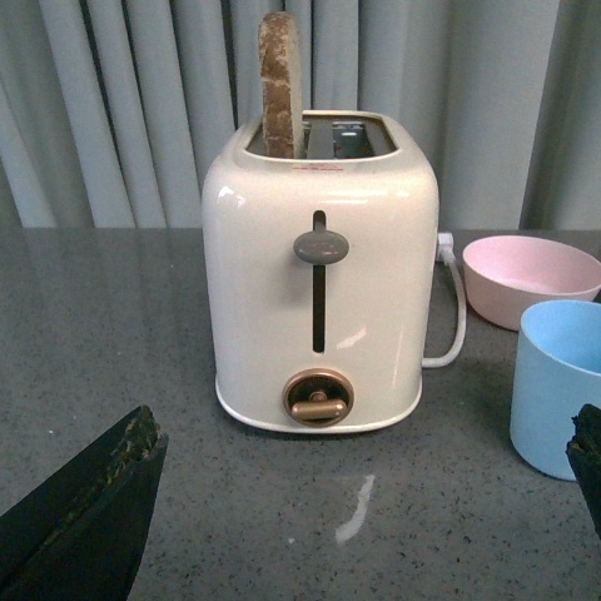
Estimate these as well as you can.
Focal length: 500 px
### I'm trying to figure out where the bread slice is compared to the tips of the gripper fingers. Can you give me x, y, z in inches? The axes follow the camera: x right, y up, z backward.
[-1.1, 6.9, -7.1]

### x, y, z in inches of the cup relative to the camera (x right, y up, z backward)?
[6.5, -1.0, -11.9]

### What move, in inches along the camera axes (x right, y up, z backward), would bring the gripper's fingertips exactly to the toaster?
[-0.2, 2.0, -4.6]

